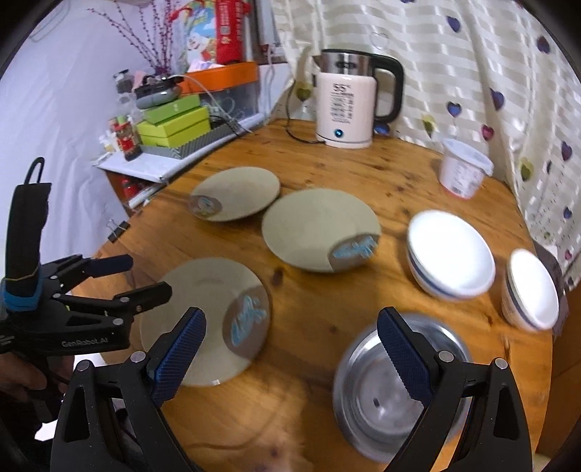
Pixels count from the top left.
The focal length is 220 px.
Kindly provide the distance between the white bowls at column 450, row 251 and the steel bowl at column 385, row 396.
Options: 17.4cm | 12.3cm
17.4cm
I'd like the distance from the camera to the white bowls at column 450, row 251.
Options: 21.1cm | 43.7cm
21.1cm
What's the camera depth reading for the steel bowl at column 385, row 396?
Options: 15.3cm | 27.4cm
15.3cm
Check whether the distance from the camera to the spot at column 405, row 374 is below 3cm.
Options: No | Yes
No
